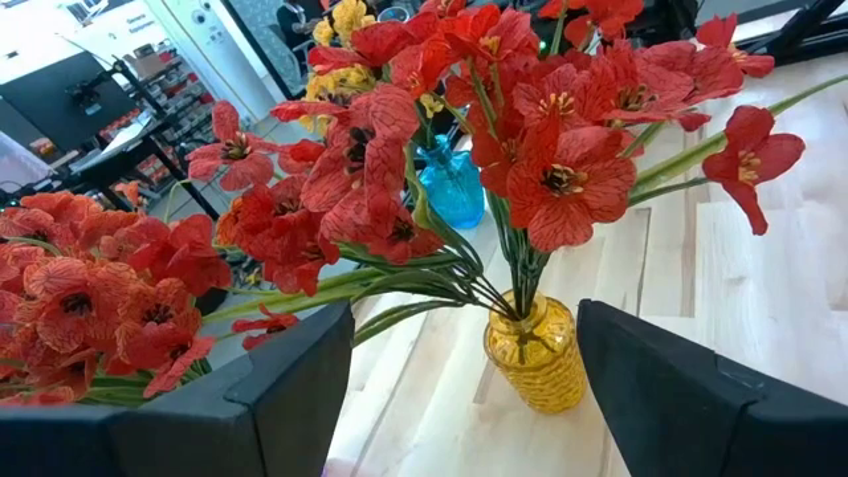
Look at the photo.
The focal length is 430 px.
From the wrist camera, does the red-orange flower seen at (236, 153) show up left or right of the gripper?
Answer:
Should be left.
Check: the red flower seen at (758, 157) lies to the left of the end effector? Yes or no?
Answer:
no
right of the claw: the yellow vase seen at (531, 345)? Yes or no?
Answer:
yes
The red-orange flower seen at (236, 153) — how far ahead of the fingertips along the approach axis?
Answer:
Around 2 in forward.
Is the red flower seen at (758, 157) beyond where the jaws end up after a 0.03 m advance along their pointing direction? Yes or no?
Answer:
yes
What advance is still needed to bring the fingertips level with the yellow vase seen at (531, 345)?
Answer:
Still 7 in.
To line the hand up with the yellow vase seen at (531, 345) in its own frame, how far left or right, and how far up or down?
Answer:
The gripper should go 3 in right and 5 in down.
